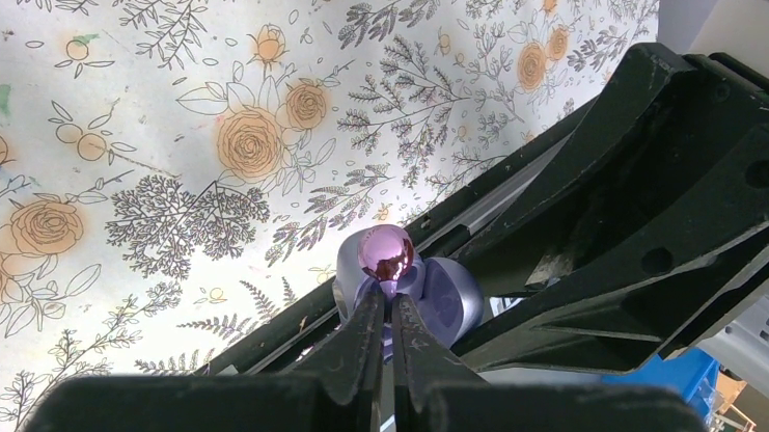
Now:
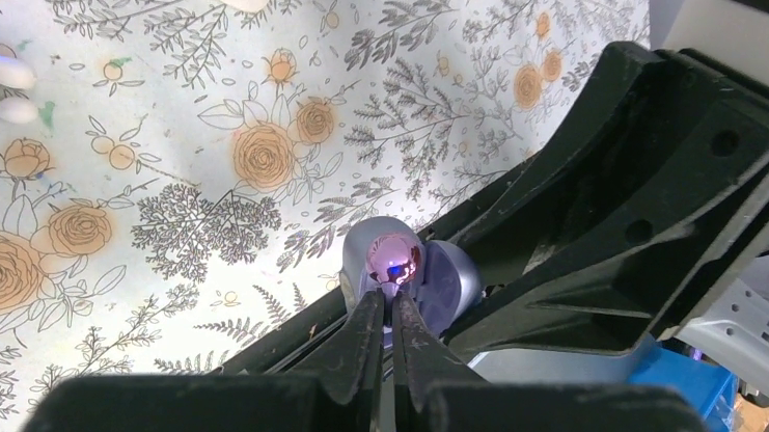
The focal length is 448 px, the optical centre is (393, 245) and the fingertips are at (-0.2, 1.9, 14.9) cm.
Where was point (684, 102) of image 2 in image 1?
[713, 116]
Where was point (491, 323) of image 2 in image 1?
[493, 346]
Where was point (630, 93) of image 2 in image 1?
[654, 104]
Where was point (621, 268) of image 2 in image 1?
[632, 291]
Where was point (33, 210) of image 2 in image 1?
out of view
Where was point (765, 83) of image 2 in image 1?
out of view
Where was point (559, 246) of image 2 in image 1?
[565, 259]
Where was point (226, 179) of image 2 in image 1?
[210, 169]
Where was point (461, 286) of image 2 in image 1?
[463, 308]
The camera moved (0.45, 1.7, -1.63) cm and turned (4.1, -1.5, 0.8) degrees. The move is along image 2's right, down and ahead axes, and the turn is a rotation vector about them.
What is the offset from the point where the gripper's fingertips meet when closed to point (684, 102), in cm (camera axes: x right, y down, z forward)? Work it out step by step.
In image 1: (713, 116)
Lens distortion: small
Corrected for the turn = (713, 116) rotated by (-4.1, 1.5, -0.8) degrees = (723, 143)
Parallax in y = 143 - 102 = 41 px
Pixels from centre = 143 - 245 = -102 px
Depth = (focal length * move down - pixels from centre * move ahead) / parallax = (448 * 1.7 - (-102) * (-1.63)) / 41 = (761.6 - 166.26) / 41 = 595.34 / 41 = 14.5 cm
Right of the camera ≈ 9.6 cm
Down from the camera ≈ -4.7 cm
Offset = (right, down, depth) - fingertips = (9.6, -4.7, 14.5) - (-0.2, 1.9, 14.9) = (9.8, -6.6, -0.4) cm
Is that point where the fingertips would close? no
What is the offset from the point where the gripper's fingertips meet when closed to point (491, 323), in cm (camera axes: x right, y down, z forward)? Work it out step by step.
In image 1: (493, 346)
Lens distortion: small
Corrected for the turn = (493, 346) rotated by (-4.1, 1.5, -0.8) degrees = (509, 380)
Parallax in y = 380 - 323 = 57 px
Pixels from centre = 380 - 245 = 135 px
Depth = (focal length * move down - pixels from centre * move ahead) / parallax = (448 * 1.7 - 135 * (-1.63)) / 57 = (761.6 - (-220.05)) / 57 = 981.65 / 57 = 17.2 cm
Right of the camera = (x - centre x) * depth / focal length = (491 - 393) * 17.2 / 448 = 3.8 cm
Down from the camera = (y - centre y) * depth / focal length = (323 - 245) * 17.2 / 448 = 3.0 cm
Offset = (right, down, depth) - fingertips = (3.8, 3.0, 17.2) - (-0.2, 1.9, 14.9) = (4.0, 1.1, 2.3) cm
Is that point where the fingertips would close? no
